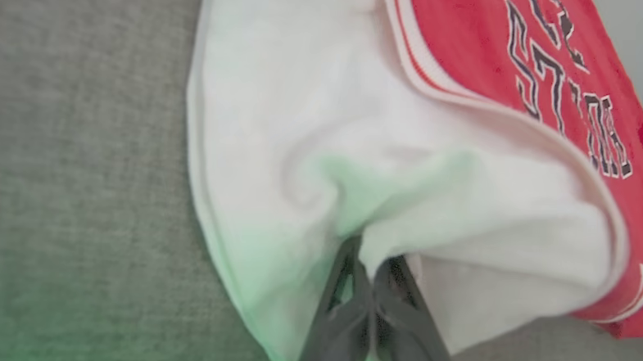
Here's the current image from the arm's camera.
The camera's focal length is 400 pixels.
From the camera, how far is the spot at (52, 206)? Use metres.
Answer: 0.079 m
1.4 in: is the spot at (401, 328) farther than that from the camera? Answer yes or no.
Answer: yes
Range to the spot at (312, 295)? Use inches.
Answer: 3.7 in
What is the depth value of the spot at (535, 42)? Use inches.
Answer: 8.1 in
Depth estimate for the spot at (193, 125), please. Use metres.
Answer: 0.094 m
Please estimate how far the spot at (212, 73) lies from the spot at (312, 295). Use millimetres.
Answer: 56 mm
